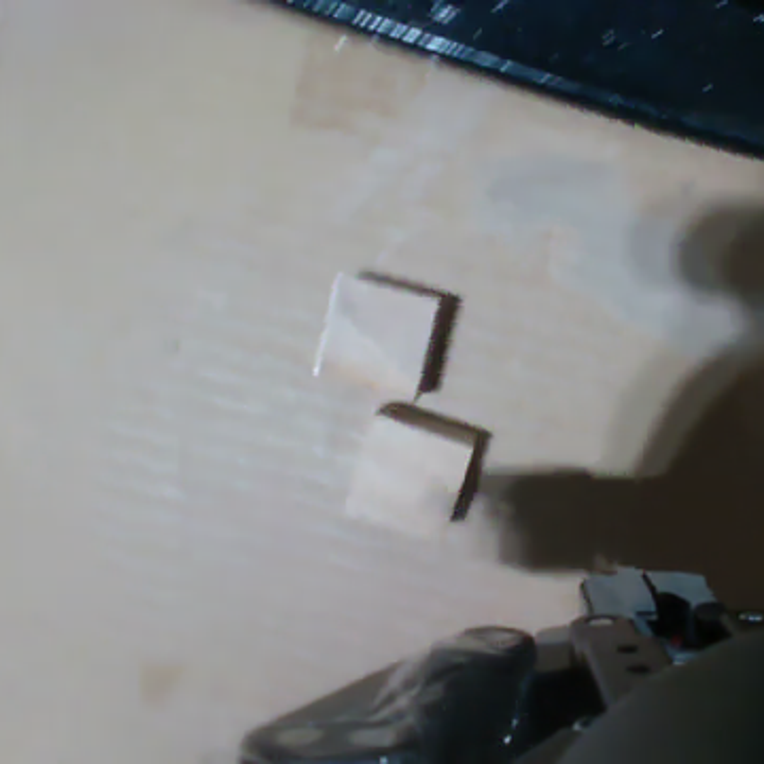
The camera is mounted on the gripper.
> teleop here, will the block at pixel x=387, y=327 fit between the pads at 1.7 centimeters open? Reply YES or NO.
NO
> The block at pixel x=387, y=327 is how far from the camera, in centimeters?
approx. 28.8 centimeters
